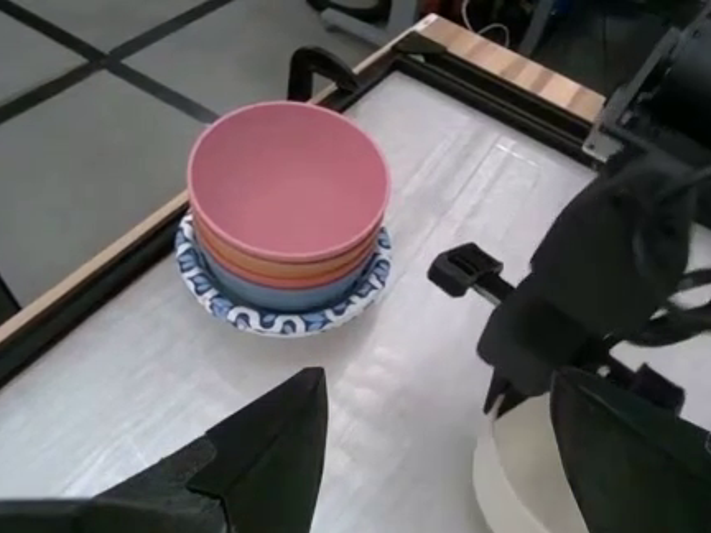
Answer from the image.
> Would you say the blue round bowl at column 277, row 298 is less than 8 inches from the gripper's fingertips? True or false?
false
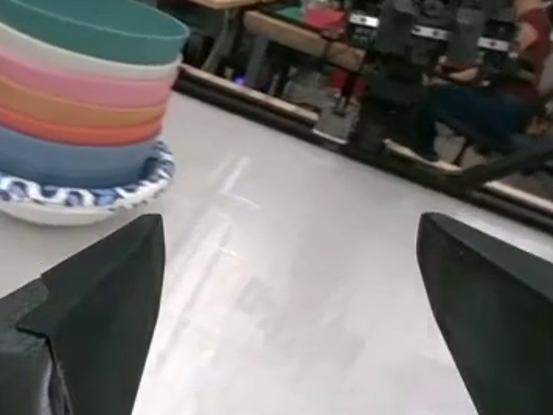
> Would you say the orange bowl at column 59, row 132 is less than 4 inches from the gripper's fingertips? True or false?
false
